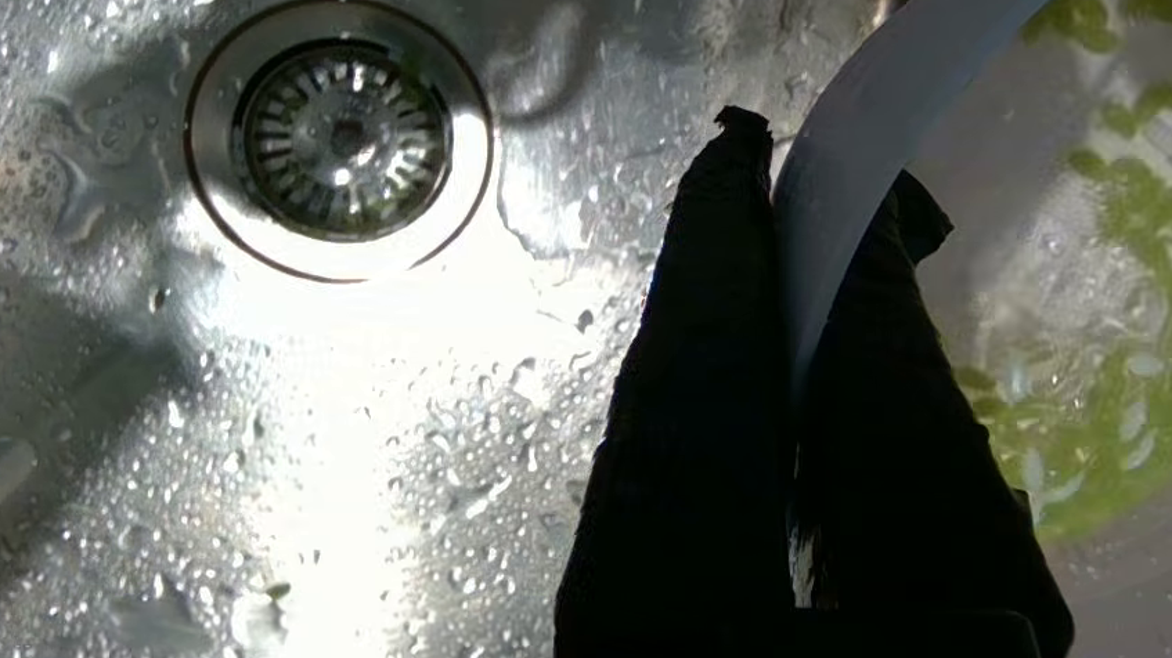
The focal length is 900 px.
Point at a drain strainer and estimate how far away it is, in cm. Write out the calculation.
Location: (336, 115)
Opposite edges: (187, 140), (489, 140)
Span in the image = 489 - 187 = 302 px
Actual span ≈ 11.6 cm
Distance = focal length * actual span / span in the image = 900 * 11.6 / 302 = 34.6 cm
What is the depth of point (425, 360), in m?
0.395
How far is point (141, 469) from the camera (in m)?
0.374
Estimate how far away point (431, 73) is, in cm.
36.8
